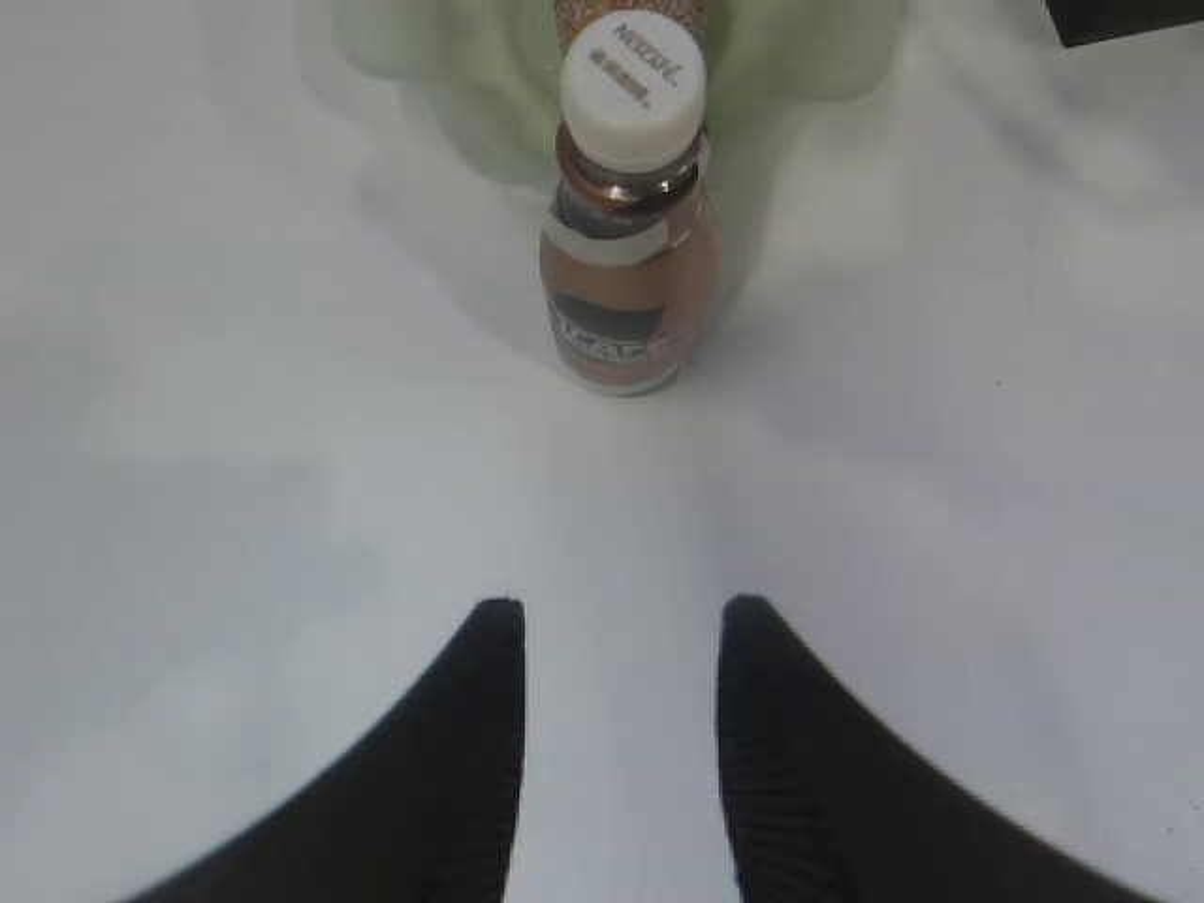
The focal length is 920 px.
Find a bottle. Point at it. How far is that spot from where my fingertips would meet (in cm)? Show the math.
Where the fingertips would meet: at (620, 664), depth ≈ 12.0 cm
Bottle: at (629, 249), depth ≈ 25.0 cm
Ahead = object depth - fingertip depth = 25.0 - 12.0 = 13.0 cm
Right of the fingertips ≈ 0.5 cm
Down from the fingertips ≈ -7.8 cm
Straight-line distance = √(ahead² + right² + down²) = √(13.0² + 0.5² + (-7.8)²) = 15.2 cm
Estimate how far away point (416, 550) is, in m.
0.34
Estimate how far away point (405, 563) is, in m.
0.34
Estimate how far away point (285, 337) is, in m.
0.37
